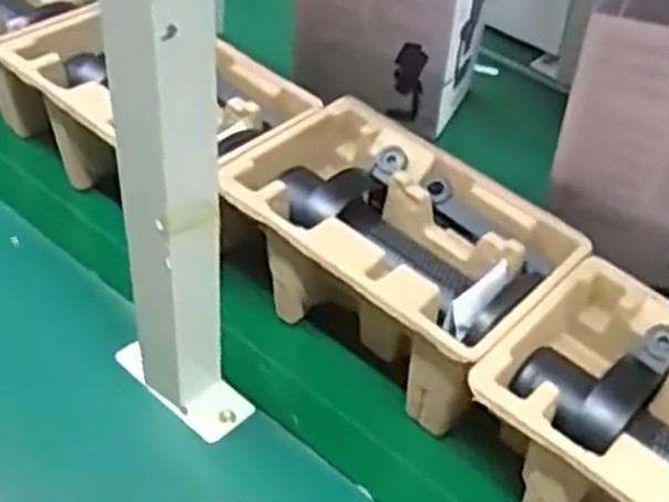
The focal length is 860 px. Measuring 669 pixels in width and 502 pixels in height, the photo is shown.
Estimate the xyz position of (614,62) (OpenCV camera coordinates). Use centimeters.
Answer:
(18.4, -12.4, 55.9)

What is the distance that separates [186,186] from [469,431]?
264mm

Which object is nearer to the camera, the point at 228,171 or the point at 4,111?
the point at 228,171

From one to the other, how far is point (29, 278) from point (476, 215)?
13.79 inches

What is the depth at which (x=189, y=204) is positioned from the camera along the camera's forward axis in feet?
1.523

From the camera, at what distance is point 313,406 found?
586 millimetres

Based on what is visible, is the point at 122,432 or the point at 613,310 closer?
the point at 613,310

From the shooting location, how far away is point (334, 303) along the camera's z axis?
640 mm

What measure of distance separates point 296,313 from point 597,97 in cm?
26.1

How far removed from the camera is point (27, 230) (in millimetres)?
677

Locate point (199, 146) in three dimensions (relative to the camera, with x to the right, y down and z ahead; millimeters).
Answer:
(-69, -54, 444)

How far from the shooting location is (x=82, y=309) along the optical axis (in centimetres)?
66.9

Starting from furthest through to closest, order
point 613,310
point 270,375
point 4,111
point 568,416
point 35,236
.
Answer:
point 4,111 → point 35,236 → point 270,375 → point 613,310 → point 568,416

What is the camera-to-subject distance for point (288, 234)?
55.8cm

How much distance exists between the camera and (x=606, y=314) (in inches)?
21.79

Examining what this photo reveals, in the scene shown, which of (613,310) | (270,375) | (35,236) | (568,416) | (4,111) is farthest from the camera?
(4,111)

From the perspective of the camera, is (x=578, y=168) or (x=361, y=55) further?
(x=361, y=55)

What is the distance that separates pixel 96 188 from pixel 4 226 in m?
0.078

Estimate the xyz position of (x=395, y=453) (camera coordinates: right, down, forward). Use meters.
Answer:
(0.041, 0.135, 0.569)

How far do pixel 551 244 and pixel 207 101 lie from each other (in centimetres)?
27.1

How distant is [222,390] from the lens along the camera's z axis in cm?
57.6

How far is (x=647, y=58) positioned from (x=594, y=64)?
0.033 meters

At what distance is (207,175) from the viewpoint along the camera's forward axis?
0.459 metres
